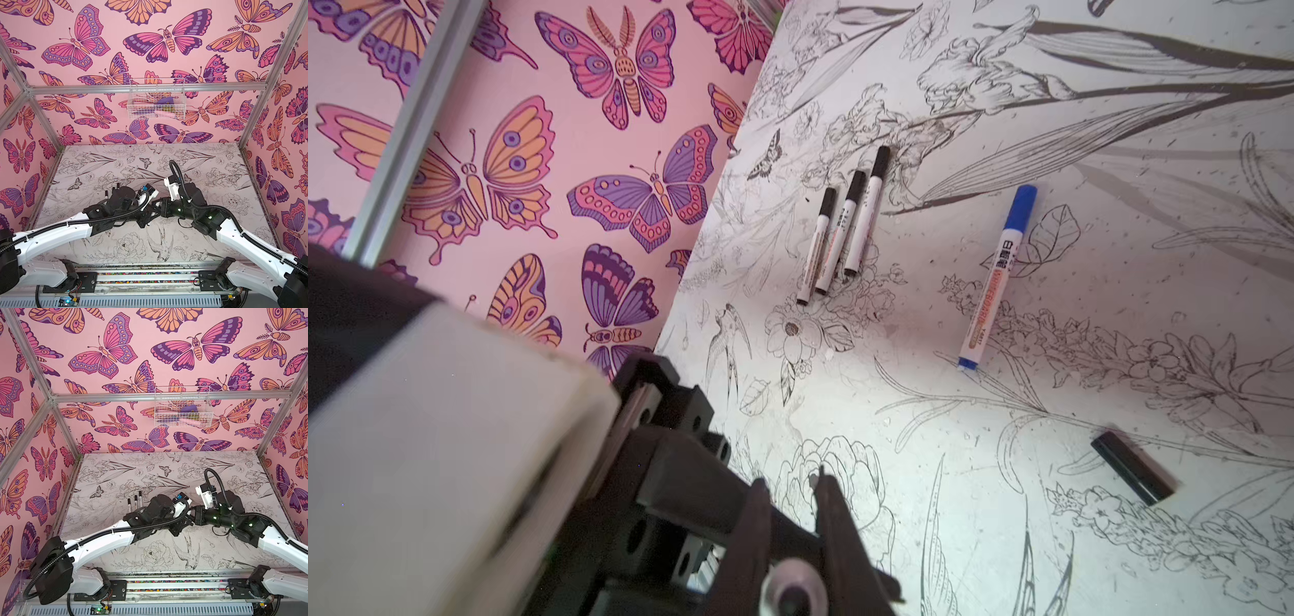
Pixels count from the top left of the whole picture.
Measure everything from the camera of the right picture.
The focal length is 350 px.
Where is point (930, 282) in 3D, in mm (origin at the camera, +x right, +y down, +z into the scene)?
(122, -14, 305)

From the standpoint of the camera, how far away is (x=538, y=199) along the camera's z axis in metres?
0.552

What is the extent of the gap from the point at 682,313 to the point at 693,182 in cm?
25.7

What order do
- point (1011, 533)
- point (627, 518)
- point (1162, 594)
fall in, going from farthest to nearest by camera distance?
point (1011, 533) → point (1162, 594) → point (627, 518)

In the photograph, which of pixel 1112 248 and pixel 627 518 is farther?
pixel 1112 248

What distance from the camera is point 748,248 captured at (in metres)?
0.518

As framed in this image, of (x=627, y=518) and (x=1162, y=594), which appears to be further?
(x=1162, y=594)

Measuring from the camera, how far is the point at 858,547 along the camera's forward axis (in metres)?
0.069

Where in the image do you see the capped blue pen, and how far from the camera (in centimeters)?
[997,272], 25.6 centimeters

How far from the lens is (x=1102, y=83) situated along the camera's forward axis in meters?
0.255

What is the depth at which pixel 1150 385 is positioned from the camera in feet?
0.642

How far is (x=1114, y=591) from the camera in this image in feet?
0.607

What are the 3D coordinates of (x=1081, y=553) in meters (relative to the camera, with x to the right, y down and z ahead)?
(0.165, 0.135, 0.196)

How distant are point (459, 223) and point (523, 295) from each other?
0.124 m

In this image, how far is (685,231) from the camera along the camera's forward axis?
2.321 feet

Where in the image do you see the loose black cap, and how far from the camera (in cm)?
(1132, 475), 18.4 cm

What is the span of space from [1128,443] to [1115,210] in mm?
138

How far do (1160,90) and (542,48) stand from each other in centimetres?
71.1

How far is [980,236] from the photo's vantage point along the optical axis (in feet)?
0.938
